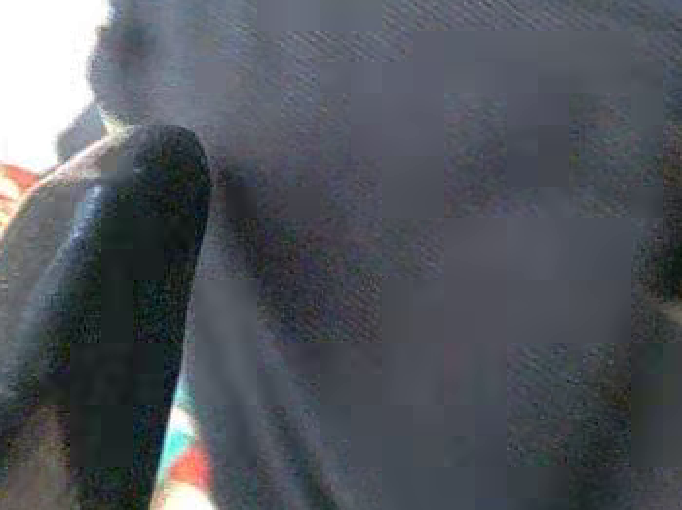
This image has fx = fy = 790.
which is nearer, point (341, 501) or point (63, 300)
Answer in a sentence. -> Point (63, 300) is closer to the camera.
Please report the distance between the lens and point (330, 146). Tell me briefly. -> Somewhere near 3.9 inches.
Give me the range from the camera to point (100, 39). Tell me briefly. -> Maybe 5.0 inches.
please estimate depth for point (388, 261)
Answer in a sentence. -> The camera is 3.9 inches from point (388, 261).
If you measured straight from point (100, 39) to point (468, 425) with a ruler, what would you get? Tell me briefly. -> 3.3 inches
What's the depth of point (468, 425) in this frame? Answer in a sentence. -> I'd estimate 3.8 inches.
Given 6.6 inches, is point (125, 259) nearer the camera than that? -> yes
